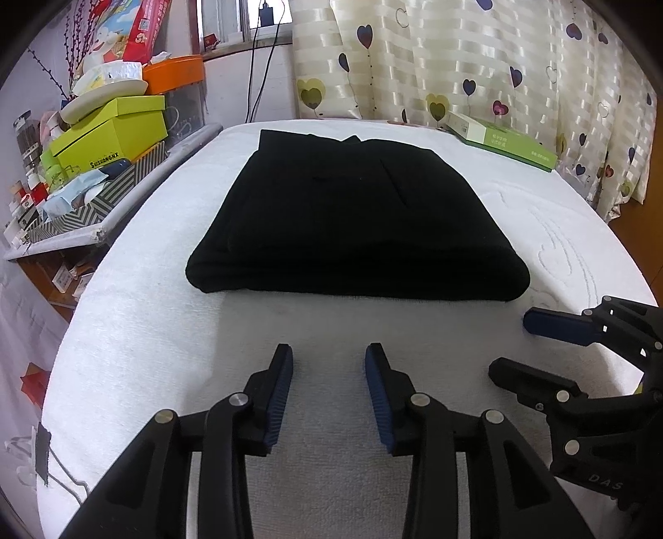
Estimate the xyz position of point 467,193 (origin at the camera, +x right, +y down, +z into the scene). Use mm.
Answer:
(118, -78, 184)

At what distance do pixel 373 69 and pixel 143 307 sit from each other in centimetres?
59.9

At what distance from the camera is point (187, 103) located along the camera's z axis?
435mm

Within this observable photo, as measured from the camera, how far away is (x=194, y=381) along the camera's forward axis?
0.379ft

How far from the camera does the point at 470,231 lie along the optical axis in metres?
0.14

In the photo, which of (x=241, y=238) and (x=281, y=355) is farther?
(x=241, y=238)

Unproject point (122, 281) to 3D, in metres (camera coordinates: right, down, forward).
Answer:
(-0.168, -0.004, 0.160)

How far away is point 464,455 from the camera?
89mm

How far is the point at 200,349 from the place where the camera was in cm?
12.7

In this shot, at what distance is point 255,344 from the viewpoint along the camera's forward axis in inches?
5.15

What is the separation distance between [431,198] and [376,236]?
7.5 cm

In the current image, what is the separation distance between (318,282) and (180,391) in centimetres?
9.8

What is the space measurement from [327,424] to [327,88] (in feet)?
1.85

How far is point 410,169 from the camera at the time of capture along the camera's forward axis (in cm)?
20.4

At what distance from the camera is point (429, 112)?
1.651 feet

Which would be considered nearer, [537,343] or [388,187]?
[537,343]

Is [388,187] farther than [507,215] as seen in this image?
No

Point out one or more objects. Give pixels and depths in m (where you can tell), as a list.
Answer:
- folded black knit pants (356, 220): 0.149 m
- yellow-green box (110, 135)
- white bed (166, 324): 0.137 m
